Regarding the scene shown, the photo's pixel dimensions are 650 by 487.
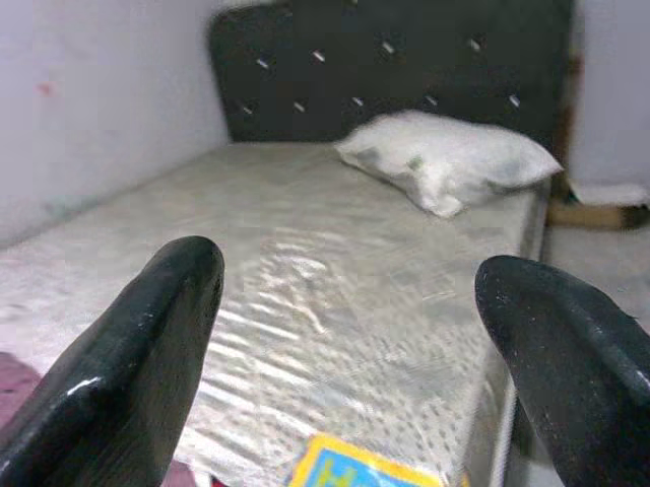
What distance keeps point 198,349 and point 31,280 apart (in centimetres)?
112.4

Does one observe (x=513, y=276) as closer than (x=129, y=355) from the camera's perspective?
No

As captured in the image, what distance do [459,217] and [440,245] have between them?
0.138m

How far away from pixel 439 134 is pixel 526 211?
299mm

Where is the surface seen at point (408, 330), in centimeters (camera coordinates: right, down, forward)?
(13.1, 14.1, 65.7)

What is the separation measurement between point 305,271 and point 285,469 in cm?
43.1

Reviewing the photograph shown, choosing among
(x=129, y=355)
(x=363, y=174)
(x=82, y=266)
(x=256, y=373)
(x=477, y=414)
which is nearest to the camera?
(x=129, y=355)

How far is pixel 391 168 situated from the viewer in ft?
3.760

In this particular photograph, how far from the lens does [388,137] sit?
1205mm

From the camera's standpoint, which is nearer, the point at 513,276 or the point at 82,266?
the point at 513,276

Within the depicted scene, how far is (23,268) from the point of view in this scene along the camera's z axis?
1045 mm

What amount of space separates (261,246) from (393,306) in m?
0.391

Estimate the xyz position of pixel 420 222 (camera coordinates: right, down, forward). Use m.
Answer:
(0.223, -0.047, 0.971)

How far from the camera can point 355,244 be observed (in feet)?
3.036

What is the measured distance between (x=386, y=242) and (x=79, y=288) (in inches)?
27.25

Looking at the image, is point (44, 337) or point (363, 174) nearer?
point (44, 337)

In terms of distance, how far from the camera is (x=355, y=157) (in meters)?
1.340

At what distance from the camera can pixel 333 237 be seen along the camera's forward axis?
0.964 m

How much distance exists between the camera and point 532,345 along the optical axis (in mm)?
80

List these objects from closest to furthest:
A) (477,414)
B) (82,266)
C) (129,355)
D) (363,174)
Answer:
(129,355)
(477,414)
(82,266)
(363,174)

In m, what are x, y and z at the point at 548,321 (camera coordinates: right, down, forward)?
(0.040, 0.014, 0.074)

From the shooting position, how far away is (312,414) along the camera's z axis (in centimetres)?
54.3

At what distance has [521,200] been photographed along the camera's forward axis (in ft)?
3.308
